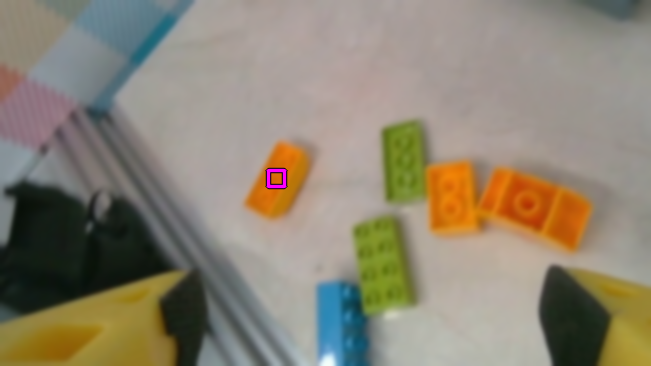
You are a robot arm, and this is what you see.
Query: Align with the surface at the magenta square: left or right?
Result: Left.
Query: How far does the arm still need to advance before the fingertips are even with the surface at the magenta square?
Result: Roughly 265 mm.
